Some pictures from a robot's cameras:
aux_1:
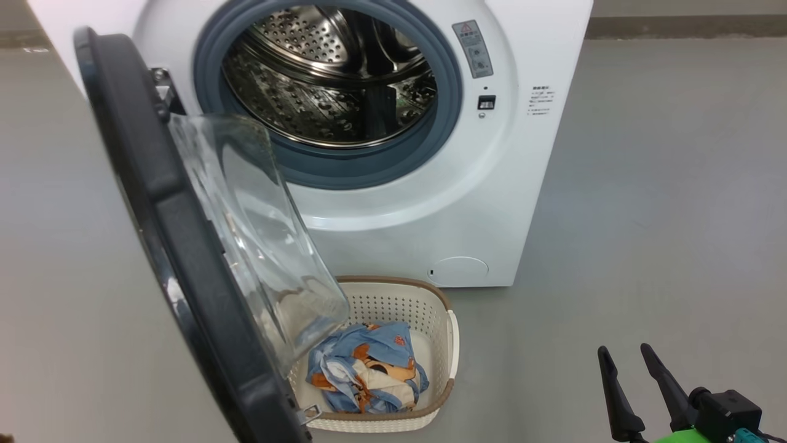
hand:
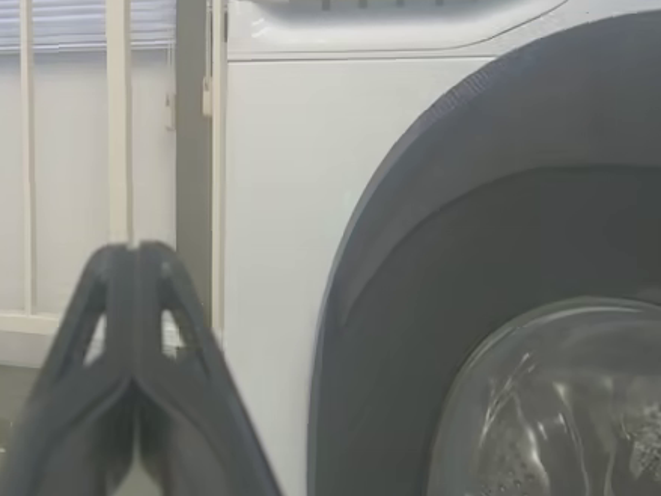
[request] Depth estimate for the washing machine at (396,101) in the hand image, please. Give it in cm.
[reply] about 45.2 centimetres
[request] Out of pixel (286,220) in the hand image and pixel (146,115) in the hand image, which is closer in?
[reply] pixel (286,220) in the hand image
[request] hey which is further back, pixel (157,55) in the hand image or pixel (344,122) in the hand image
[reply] pixel (157,55) in the hand image
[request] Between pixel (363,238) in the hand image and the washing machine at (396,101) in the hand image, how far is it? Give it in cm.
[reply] about 8.3 centimetres
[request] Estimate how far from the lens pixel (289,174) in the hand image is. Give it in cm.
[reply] about 46.3 centimetres
